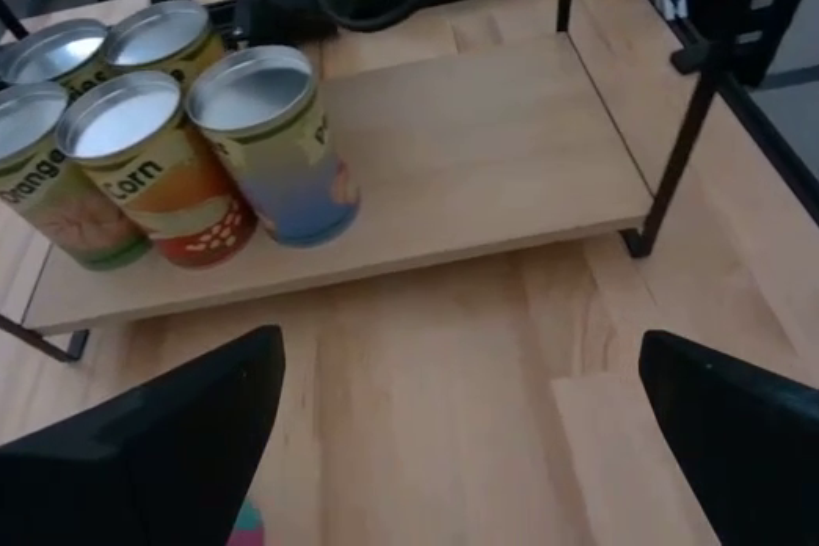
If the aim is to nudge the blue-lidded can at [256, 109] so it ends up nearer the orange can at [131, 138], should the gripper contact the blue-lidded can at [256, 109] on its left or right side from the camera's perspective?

right

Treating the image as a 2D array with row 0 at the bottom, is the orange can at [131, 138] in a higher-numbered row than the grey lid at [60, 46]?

no

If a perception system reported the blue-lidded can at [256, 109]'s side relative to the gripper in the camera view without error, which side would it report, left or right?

left

